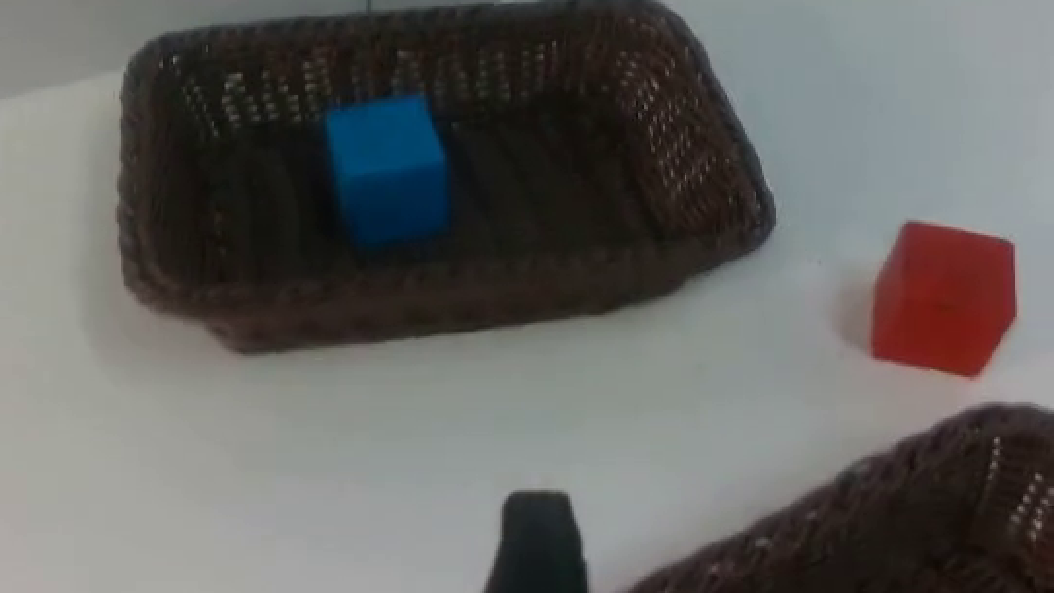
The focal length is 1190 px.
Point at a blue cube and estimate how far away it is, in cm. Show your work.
Location: (387, 170)
Edge pixels: (376, 102), (402, 242)
Apparent size = √((402 - 376)² + (242 - 102)²) = 142 px
True size ≈ 6.9 cm
Depth = focal length × true size / apparent size = 1190 × 6.9 / 142 = 57.8 cm
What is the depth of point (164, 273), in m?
0.509
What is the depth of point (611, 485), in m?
0.521
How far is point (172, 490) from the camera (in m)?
0.517
